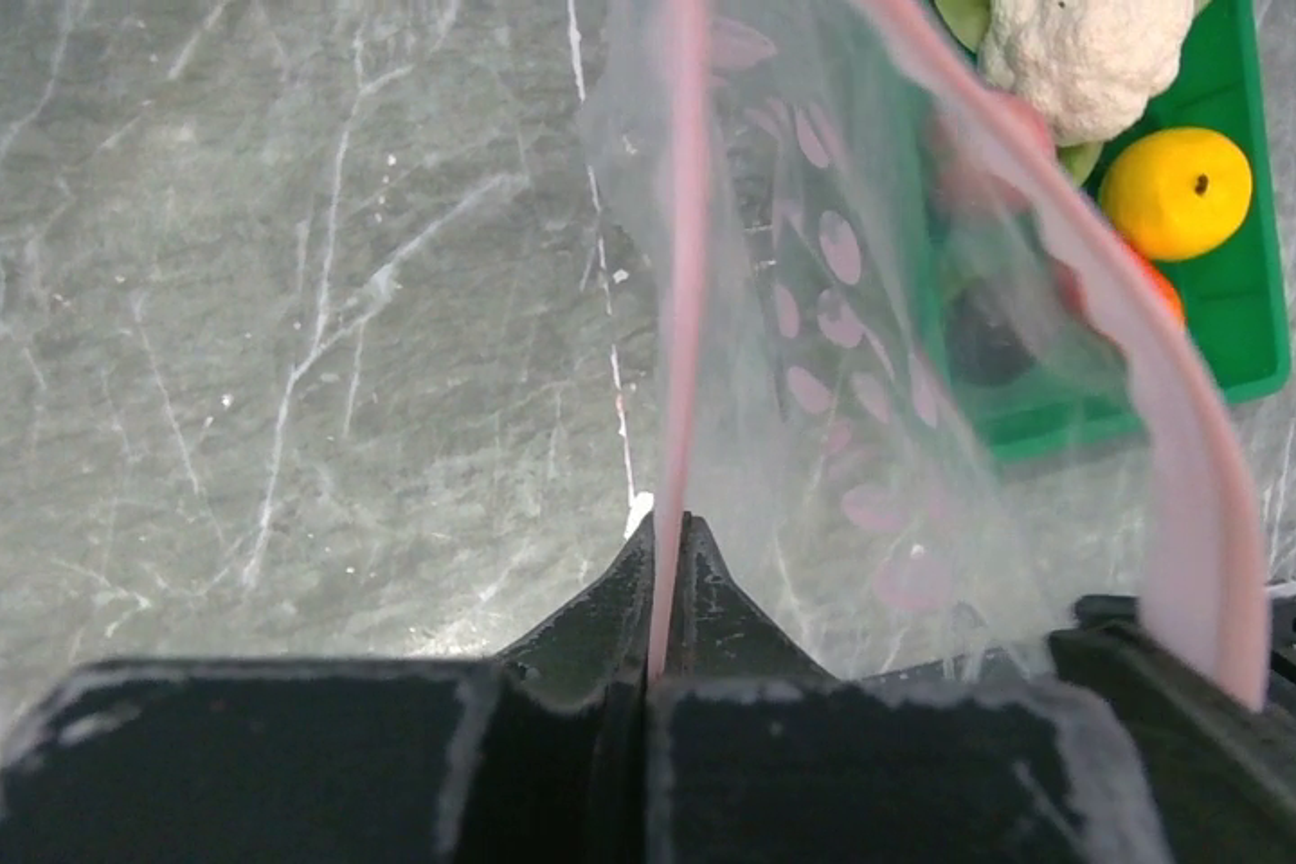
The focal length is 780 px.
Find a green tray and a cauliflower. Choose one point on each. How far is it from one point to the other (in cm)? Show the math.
Green tray: at (1214, 103), depth ≈ 46.8 cm
Cauliflower: at (1080, 54), depth ≈ 40.8 cm
Difference in the image plane ≈ 11.1 cm
Depth difference = 46.8 - 40.8 = 6.0 cm
Distance = sqrt(difference in the image plane^2 + depth difference^2) = sqrt(11.1^2 + 6.0^2) = 12.6 cm
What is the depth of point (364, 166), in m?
0.388
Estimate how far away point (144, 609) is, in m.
0.374
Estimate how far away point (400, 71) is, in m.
0.389
